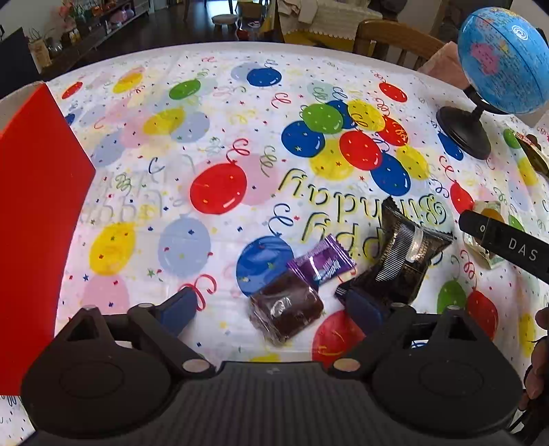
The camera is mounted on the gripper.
Need depth of the surface at 299,182 from the camera. In millimeters, please. Format: JSON
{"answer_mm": 200}
Work out how far the surface at 73,283 is from the camera's viewpoint. In millimeters, please. Format: JSON
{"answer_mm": 149}
Which of the surface at 317,336 or the surface at 361,425 is the shorter distance from the camera? Format: JSON
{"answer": "surface at 361,425"}
If you stretched a string from the surface at 73,283 straight to the surface at 329,73, how long would it be, in millimeters? Format: JSON
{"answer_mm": 365}
Report the depth value at the surface at 329,73. In millimeters, please. Format: JSON
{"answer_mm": 292}
